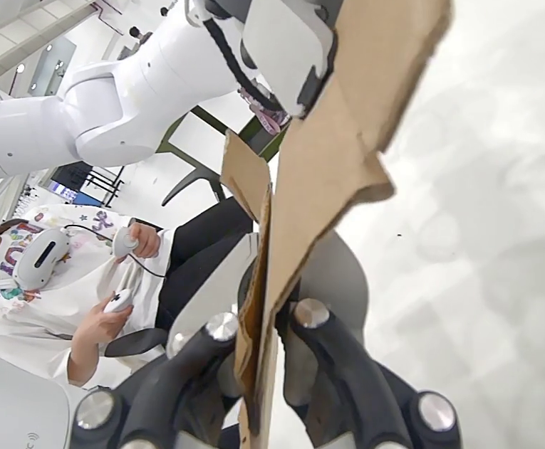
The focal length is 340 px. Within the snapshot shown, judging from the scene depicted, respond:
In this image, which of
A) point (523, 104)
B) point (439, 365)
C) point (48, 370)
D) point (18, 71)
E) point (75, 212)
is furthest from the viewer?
point (18, 71)

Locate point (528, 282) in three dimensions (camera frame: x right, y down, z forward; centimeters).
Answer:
(17.8, 4.0, 22.4)

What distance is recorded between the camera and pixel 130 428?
6.2 cm

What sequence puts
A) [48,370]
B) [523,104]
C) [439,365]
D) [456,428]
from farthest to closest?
[48,370]
[523,104]
[439,365]
[456,428]

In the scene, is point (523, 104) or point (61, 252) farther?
point (61, 252)

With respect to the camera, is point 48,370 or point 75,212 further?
point 75,212

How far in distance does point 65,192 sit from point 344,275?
217.75 inches

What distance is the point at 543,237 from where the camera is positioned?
228 mm

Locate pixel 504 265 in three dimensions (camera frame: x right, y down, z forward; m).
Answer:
(0.172, 0.030, 0.242)

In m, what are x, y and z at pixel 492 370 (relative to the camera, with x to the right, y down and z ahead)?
(0.149, 0.099, 0.219)

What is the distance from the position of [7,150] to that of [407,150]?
1.546 feet

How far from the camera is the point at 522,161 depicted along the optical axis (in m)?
0.26

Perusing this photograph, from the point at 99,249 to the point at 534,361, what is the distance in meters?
0.92

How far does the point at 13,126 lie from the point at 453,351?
1.678 ft

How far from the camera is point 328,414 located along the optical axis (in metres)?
0.07

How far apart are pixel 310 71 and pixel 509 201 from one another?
0.25 m

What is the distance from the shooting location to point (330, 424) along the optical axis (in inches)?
2.91

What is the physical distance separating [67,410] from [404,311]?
16.55 inches

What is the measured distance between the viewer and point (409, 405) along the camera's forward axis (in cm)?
6.8

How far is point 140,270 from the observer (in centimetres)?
87.4

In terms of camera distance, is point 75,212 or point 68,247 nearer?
point 68,247

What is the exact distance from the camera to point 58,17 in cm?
504.3

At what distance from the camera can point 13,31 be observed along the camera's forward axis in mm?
4832
